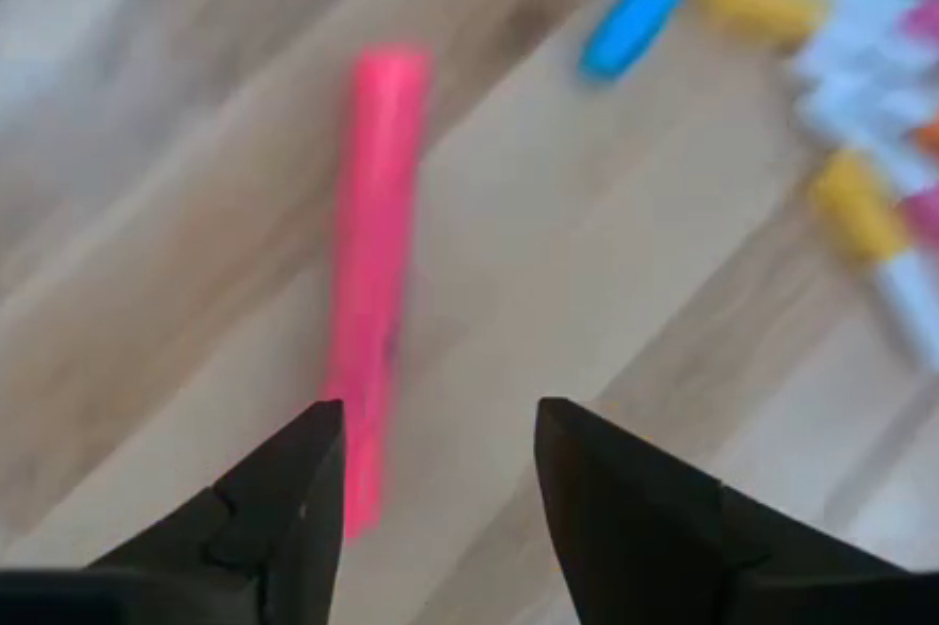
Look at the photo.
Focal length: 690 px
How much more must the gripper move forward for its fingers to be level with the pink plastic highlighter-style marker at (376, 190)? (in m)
About 0.068 m along the axis.

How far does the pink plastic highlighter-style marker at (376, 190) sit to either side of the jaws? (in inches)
My estimate is 0.5 in left.

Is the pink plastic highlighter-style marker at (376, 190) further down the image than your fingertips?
No.

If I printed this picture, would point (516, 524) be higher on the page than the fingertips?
No.

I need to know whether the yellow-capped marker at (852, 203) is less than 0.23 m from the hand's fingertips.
yes

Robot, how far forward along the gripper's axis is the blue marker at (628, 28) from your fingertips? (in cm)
10.1 cm in the pointing direction.

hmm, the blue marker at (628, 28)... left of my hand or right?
That's right.

